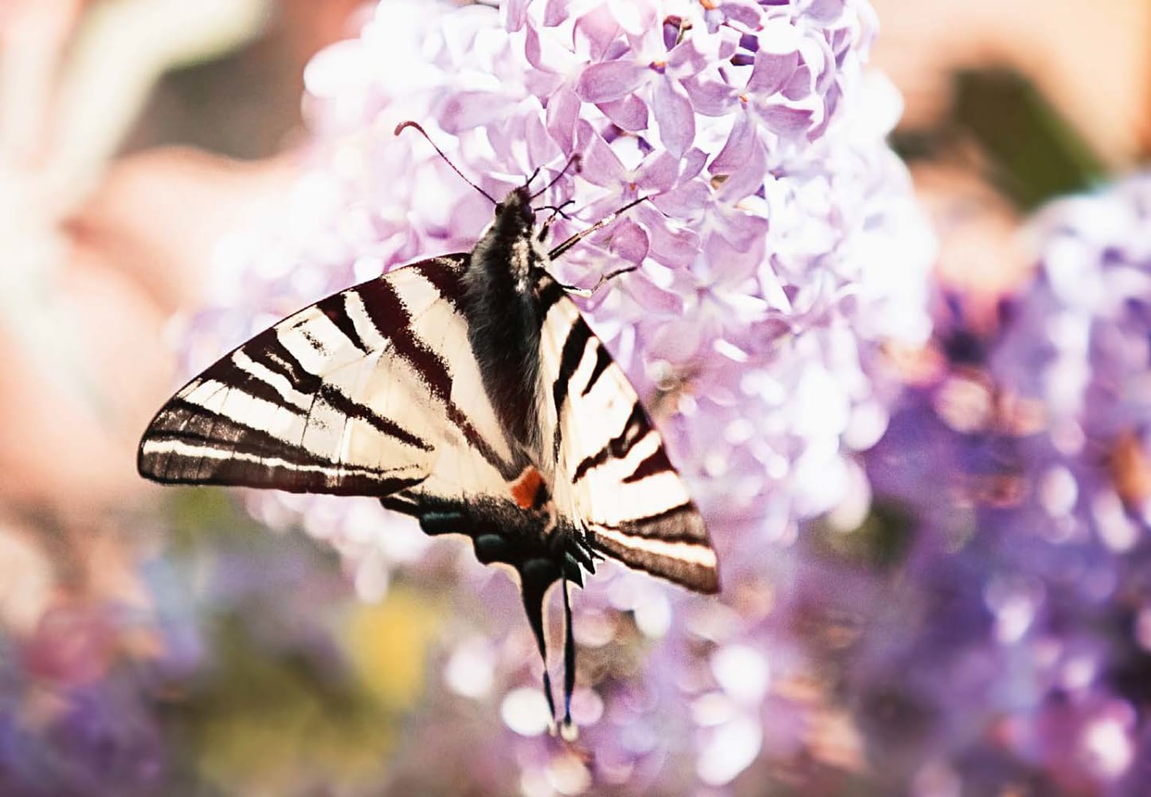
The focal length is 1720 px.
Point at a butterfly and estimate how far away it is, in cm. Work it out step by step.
Pixel: (455, 422)
Edges: (225, 357), (694, 504)
Size in the image = √((694 − 225)² + (504 − 357)²) = 491 px
Physical size ≈ 4.9 cm
Depth = focal length × physical size / size in the image = 1720 × 4.9 / 491 = 17.2 cm
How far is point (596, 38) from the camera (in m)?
0.159
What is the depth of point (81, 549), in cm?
25.3
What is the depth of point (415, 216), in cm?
17.6
